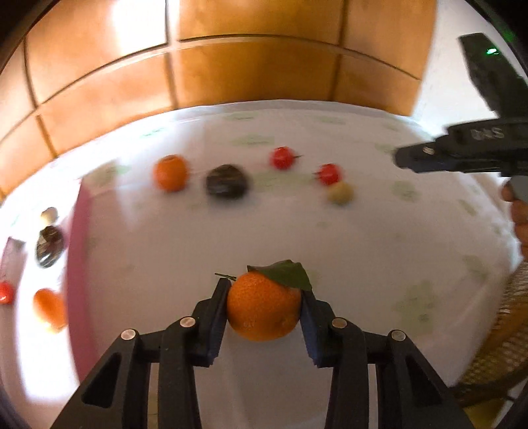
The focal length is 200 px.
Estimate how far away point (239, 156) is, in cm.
24.2
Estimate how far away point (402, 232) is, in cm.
18.0
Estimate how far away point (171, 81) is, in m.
0.311
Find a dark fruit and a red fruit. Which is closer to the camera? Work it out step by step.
Dark fruit: pixel (226, 181), depth ~ 17.5 cm
Red fruit: pixel (329, 173), depth ~ 20.5 cm
Compare the depths: 17.5 < 20.5
Closer: dark fruit
